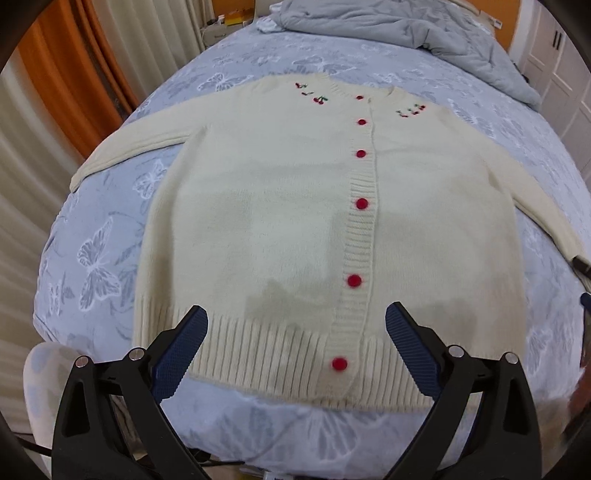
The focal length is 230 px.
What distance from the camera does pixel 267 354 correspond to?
0.177 meters

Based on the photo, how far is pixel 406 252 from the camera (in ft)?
0.678

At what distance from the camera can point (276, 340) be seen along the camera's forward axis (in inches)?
7.14

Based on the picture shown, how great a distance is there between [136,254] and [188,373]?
156 mm

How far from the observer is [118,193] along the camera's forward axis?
0.280 metres

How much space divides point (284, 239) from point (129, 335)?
0.207 meters

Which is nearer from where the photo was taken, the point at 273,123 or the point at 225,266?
the point at 225,266

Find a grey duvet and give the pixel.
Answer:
[387,26]

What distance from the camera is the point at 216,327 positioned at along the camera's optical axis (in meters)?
0.189

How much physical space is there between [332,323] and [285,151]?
21.0 centimetres

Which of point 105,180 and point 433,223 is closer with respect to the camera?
point 433,223

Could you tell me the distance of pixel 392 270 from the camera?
200mm

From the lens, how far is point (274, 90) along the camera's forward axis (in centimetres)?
35.9

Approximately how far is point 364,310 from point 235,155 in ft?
0.777

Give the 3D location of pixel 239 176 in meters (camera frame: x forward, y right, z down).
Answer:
(0.258, -0.066, -0.075)

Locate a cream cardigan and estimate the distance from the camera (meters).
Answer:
(288, 221), 0.227 meters

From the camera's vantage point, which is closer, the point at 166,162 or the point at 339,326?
the point at 339,326

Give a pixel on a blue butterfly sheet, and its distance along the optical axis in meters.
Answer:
[99, 254], 0.234 meters

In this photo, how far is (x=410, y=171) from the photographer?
0.253 metres

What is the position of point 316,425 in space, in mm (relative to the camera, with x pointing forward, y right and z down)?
(152, 20, 165)
